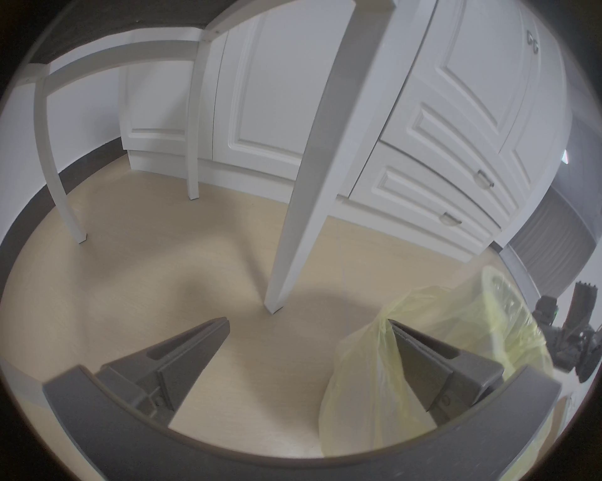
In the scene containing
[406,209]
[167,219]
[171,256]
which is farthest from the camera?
[406,209]

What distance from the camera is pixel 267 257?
33.7 centimetres

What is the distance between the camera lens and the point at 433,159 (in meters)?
0.33

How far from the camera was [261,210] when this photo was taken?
439 mm

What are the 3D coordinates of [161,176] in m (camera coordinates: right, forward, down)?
(-0.476, 0.424, -0.222)

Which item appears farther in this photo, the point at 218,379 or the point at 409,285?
the point at 409,285

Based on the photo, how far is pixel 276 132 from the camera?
343 mm

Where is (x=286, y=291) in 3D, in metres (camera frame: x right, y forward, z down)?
(-0.019, 0.207, 0.066)

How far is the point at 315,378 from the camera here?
0.656ft

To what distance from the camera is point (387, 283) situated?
0.38m

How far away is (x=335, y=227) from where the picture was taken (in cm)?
48.2

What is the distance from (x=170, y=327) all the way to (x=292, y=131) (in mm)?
456

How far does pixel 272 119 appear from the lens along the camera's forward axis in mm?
320

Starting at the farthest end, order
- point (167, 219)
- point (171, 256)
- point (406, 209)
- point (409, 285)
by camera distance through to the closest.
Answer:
1. point (406, 209)
2. point (409, 285)
3. point (167, 219)
4. point (171, 256)

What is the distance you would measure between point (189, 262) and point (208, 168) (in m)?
0.30

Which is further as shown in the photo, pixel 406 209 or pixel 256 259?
pixel 406 209

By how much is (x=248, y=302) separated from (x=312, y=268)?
15.4 cm

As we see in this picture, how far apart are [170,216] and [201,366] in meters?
0.40

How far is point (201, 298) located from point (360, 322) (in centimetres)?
29.5

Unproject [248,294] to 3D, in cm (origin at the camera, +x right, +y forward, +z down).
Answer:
(-9.1, 26.8, 9.2)

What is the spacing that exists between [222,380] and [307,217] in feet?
0.79

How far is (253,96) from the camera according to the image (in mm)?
283

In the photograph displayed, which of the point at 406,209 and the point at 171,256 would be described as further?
the point at 406,209
